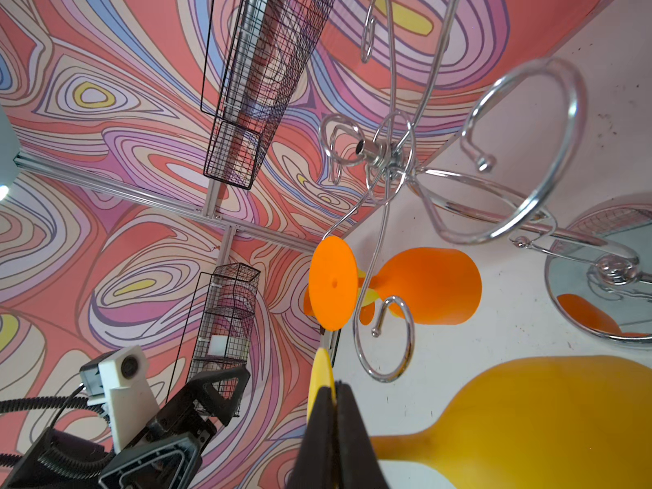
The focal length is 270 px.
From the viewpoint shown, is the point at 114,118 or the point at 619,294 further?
the point at 114,118

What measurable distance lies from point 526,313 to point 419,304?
0.740 feet

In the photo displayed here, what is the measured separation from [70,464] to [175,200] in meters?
0.771

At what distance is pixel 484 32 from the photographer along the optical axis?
45.9 centimetres

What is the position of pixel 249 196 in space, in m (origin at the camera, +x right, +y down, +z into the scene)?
(-0.246, -0.145, 0.887)

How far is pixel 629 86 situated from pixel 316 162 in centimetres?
57.9

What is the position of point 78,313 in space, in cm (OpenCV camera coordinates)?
(-63.6, 16.6, 71.3)

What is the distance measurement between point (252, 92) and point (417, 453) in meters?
0.645

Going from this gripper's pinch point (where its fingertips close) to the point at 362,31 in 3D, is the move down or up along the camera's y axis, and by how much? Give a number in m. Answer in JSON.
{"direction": "up", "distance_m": 0.401}

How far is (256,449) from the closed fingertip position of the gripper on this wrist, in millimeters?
866

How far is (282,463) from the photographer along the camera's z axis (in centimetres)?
79.3

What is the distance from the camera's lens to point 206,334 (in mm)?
804

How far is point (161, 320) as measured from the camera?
0.791m

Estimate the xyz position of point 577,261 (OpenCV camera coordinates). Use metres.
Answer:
(0.313, 0.020, 0.336)

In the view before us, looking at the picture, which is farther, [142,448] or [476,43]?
[476,43]

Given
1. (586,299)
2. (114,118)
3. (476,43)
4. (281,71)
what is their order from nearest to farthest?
(586,299) → (476,43) → (281,71) → (114,118)

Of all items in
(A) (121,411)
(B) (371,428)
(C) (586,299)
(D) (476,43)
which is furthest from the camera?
(B) (371,428)

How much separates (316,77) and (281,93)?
0.274 ft

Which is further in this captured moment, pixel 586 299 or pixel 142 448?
pixel 586 299

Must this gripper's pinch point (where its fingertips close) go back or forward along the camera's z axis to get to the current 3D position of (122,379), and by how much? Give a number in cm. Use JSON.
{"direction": "forward", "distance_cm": 17.4}

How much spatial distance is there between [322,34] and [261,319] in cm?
76.0

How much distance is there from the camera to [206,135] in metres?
0.700

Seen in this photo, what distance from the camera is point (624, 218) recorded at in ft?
0.988

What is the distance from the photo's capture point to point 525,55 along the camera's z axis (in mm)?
479

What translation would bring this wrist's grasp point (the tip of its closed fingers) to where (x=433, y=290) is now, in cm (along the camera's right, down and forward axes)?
(10.4, -0.8, 17.1)

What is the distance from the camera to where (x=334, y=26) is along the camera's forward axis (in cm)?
47.7

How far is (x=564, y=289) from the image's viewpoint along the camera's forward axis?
1.117 ft
